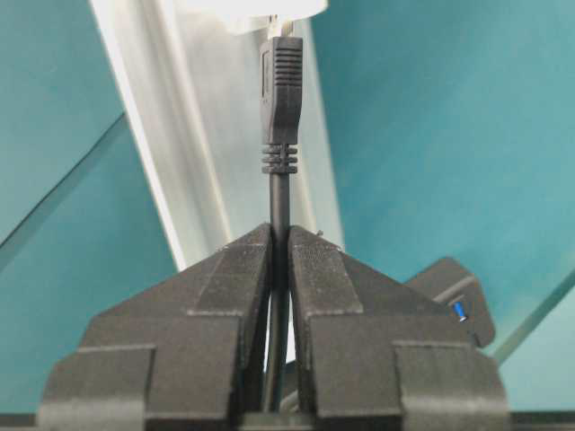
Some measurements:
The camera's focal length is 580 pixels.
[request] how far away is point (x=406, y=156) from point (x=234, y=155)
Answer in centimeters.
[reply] 8.6 centimeters.
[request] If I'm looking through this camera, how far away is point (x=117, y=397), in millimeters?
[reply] 68 millimeters.
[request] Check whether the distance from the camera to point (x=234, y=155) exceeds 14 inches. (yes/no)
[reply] No.
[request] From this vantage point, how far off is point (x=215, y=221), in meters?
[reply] 0.206 meters.
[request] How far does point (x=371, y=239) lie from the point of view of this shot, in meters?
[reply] 0.258 meters.
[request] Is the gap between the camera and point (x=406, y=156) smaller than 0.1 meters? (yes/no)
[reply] No.
